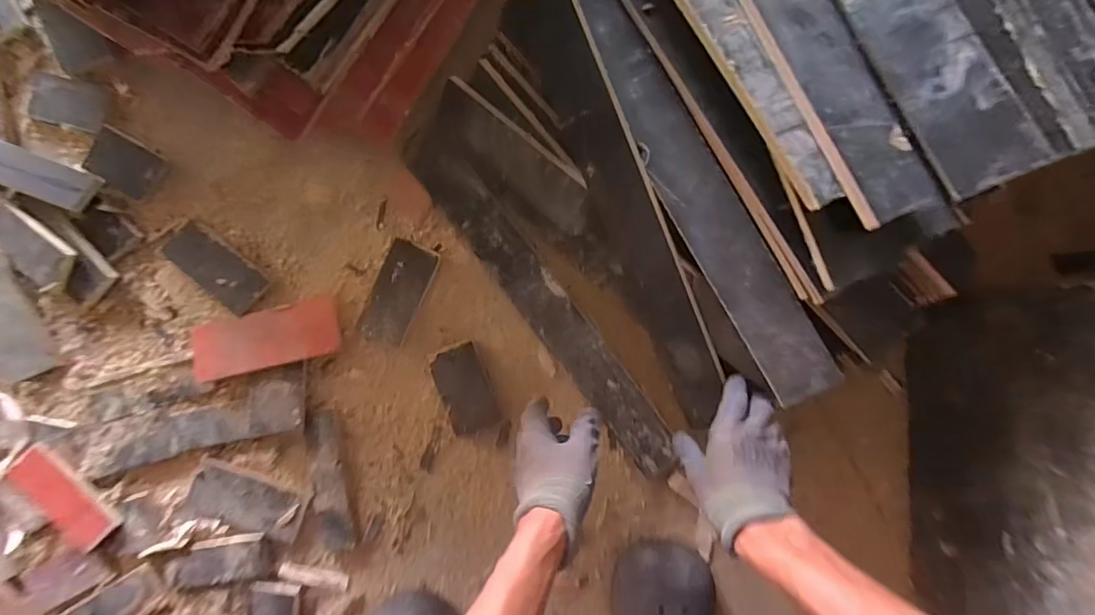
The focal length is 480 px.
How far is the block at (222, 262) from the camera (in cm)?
59.1
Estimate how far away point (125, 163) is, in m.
0.591
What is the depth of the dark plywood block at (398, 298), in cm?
60.1
